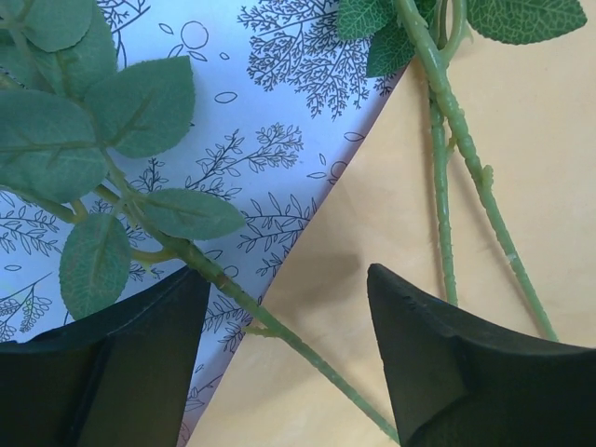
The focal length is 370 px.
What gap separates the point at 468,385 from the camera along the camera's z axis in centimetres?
6.4

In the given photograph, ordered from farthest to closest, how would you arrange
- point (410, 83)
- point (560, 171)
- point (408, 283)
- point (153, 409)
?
point (560, 171)
point (410, 83)
point (408, 283)
point (153, 409)

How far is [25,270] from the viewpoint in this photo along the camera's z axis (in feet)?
0.47

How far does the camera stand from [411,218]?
0.513 feet

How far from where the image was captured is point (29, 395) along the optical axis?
0.170 feet

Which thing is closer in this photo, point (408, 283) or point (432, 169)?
point (408, 283)

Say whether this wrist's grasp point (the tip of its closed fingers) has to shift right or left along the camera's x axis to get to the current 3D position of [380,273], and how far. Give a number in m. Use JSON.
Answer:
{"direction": "right", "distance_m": 0.033}

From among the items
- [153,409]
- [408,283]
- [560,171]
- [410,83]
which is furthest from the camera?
[560,171]

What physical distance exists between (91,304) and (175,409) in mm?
47

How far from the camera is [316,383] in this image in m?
0.18

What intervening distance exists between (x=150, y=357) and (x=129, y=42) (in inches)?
4.03

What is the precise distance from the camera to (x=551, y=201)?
164 mm

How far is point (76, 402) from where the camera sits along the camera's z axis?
60mm

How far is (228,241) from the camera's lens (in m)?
0.15

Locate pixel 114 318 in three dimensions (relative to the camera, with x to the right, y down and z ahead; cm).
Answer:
(-4.2, 2.2, 8.6)

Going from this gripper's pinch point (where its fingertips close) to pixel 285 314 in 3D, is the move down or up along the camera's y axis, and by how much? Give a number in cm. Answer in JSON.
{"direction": "down", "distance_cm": 2.1}

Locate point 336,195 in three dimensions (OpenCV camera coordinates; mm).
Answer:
(19, -13, 148)

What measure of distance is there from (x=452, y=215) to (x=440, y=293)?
39 millimetres

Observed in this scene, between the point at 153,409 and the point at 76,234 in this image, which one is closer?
the point at 153,409

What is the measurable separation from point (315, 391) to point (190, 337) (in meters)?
0.09

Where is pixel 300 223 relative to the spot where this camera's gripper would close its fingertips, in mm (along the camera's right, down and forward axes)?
(5, -19, 3)

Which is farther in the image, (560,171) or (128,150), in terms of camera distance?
(560,171)

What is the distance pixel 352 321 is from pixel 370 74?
10.6 cm

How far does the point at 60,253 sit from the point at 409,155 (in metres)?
0.14

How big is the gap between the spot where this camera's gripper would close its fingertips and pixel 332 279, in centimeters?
2.3

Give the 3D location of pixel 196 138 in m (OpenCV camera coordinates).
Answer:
(-0.035, -0.033, 0.136)

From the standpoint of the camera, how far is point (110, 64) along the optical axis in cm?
12.1
